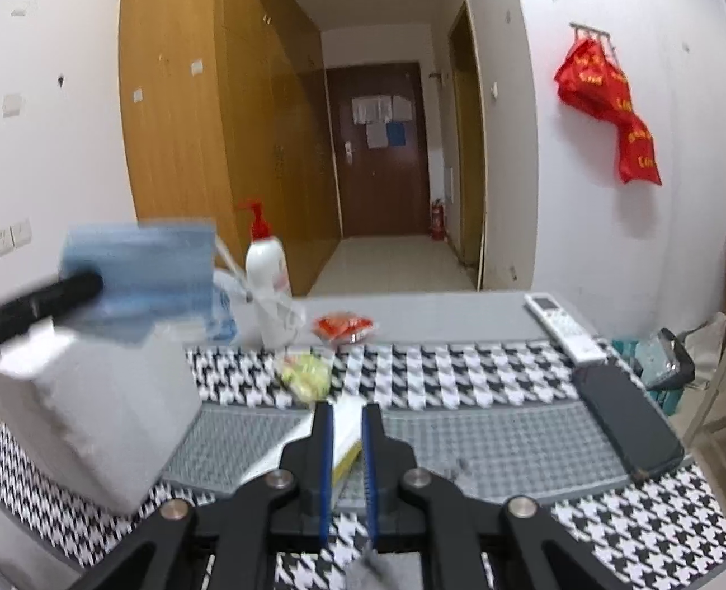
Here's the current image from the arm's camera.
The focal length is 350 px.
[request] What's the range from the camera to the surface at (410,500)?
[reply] 7.1 cm
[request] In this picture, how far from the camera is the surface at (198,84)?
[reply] 120.0 cm
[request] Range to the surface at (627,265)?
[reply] 121.3 cm
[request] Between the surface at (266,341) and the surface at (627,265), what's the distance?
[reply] 155.2 cm
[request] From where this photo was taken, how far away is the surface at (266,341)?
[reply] 45.0 cm
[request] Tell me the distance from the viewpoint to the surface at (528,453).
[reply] 26.0 cm
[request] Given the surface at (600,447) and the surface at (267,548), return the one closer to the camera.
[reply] The surface at (267,548)
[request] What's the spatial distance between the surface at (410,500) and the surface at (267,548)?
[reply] 3.6 cm
